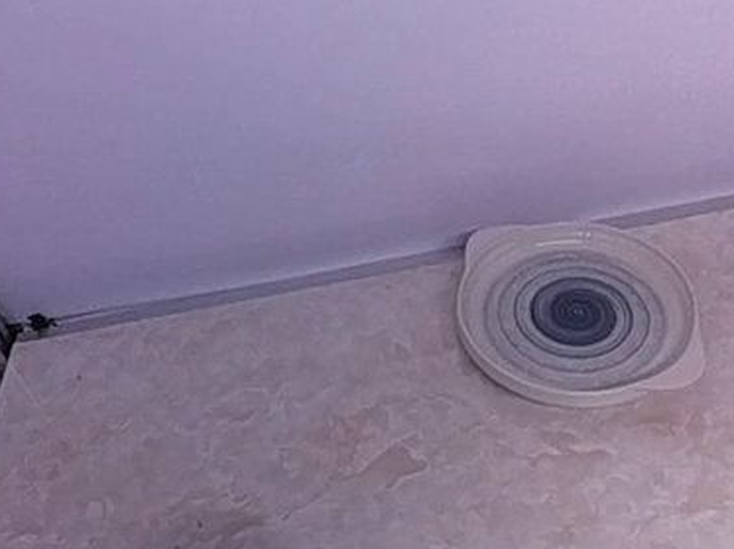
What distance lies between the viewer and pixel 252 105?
1.721 ft

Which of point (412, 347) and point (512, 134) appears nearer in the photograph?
point (412, 347)

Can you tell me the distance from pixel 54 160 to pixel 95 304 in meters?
0.160

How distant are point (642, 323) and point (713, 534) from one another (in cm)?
17.7

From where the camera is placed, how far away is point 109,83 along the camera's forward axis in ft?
1.619

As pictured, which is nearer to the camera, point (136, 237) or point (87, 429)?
point (87, 429)

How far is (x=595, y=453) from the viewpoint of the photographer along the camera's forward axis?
1.428 ft

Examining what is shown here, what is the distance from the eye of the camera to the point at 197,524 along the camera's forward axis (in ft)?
1.425

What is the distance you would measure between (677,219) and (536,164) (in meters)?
0.147

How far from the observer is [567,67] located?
1.758 ft

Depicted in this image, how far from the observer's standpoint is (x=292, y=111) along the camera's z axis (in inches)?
20.95

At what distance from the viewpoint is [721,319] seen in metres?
0.506

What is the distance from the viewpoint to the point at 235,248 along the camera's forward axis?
61.1cm

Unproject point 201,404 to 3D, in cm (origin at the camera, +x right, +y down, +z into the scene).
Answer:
(-12.6, 9.9, 51.4)

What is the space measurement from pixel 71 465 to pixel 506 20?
1.558ft

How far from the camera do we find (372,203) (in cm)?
60.0

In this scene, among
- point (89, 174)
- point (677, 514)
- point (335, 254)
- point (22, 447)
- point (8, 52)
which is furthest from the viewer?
point (335, 254)

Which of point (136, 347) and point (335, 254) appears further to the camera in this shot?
point (335, 254)

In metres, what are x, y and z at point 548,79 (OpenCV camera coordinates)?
(0.148, -0.159, 0.541)

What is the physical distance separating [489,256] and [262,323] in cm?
19.5

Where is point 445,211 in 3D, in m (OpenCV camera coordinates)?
(0.070, -0.056, 0.615)

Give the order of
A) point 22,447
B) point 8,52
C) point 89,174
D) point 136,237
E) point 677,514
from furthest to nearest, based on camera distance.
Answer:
point 136,237 > point 89,174 > point 22,447 > point 8,52 > point 677,514

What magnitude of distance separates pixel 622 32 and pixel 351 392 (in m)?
0.361
